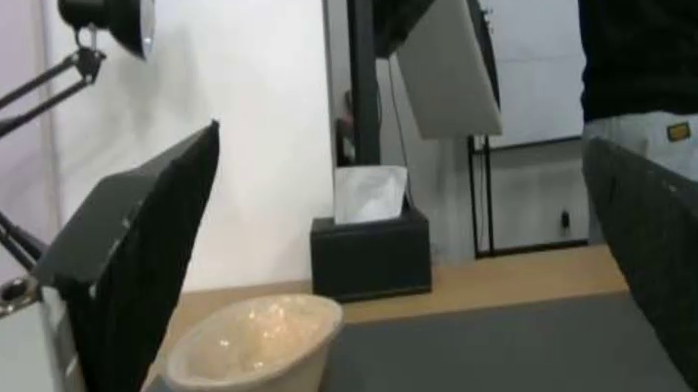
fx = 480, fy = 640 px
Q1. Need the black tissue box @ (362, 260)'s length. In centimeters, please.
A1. ~19.4 centimeters

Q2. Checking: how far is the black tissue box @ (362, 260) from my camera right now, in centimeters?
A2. ~78.5 centimeters

